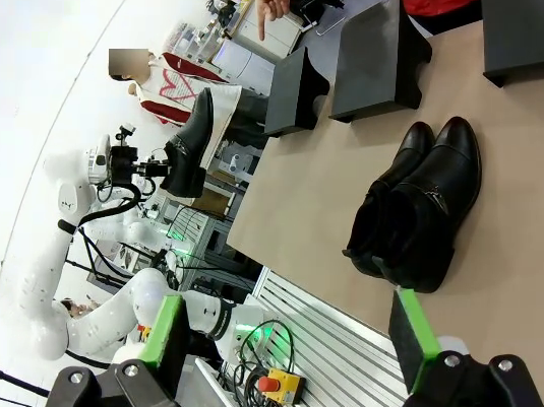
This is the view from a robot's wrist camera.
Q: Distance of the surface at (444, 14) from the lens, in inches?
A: 29.6
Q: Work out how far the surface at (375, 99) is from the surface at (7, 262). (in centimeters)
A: 487.8
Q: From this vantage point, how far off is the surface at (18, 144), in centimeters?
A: 381.2
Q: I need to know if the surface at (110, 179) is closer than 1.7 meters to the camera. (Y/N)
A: Y
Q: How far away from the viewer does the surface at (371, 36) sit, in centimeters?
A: 70.1
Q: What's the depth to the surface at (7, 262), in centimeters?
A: 383.4
